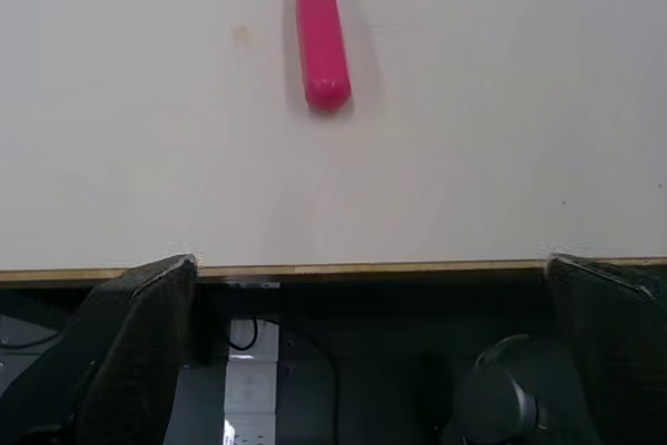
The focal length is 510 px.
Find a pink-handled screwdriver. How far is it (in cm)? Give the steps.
Location: (326, 84)
Endpoints: (297, 14), (336, 7)
Size in the image = √((336 − 297)² + (14 − 7)²) = 40 px
Physical size ≈ 1.8 cm
Distance from the camera = focal length × physical size ÷ size in the image = 510 × 1.8 ÷ 40 = 22.9 cm
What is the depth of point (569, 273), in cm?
9.6
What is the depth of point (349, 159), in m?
0.23
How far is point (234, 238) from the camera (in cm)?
21.8
